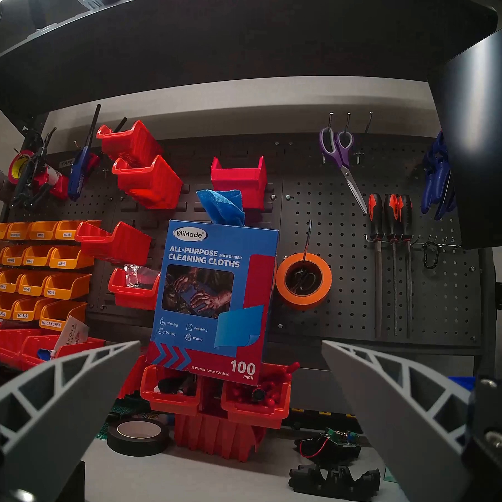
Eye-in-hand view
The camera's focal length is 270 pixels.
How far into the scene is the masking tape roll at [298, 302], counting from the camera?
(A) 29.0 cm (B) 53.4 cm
B
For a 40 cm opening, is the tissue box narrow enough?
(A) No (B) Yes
B
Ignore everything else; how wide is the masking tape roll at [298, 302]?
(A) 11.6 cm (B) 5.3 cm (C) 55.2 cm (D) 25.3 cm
A
